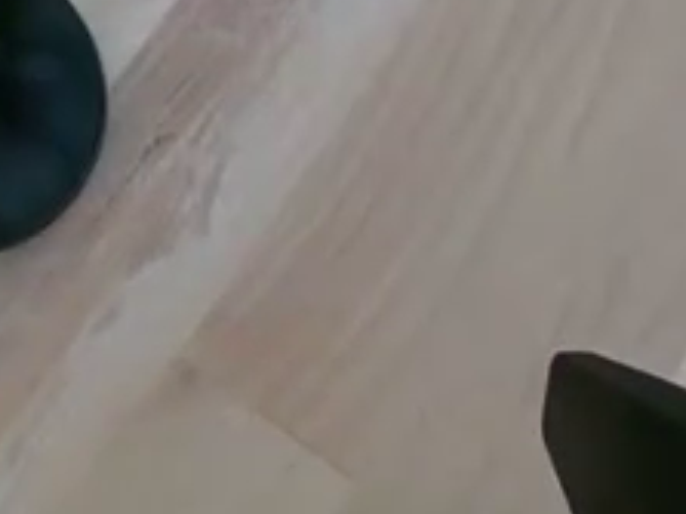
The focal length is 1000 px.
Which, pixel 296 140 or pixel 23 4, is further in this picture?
pixel 296 140

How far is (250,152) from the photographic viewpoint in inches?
8.62

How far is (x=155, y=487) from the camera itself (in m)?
0.207

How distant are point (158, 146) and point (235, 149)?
0.017 meters

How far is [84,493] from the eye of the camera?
0.203m

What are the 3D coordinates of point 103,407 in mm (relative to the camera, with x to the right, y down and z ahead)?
(-51, 32, 206)

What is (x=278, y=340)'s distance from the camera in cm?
21.7

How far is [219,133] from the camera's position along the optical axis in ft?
0.715

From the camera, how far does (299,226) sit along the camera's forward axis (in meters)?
0.220

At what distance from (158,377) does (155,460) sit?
0.057 ft

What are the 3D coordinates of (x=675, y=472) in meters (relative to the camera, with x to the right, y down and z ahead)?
(0.027, 0.018, 0.092)

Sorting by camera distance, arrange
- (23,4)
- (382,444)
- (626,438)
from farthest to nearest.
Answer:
1. (382,444)
2. (23,4)
3. (626,438)

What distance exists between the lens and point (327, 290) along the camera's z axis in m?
0.220

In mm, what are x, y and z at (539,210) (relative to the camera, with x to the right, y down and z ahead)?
(42, -11, 234)

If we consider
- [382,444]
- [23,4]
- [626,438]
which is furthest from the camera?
[382,444]

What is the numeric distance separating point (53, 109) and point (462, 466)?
115mm

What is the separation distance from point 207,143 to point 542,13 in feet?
0.272

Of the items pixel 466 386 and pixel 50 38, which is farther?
pixel 466 386

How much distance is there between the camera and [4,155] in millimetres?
195

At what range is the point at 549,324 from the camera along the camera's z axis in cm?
23.2

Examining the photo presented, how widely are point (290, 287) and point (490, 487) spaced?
60mm

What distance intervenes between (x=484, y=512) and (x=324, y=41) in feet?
0.353
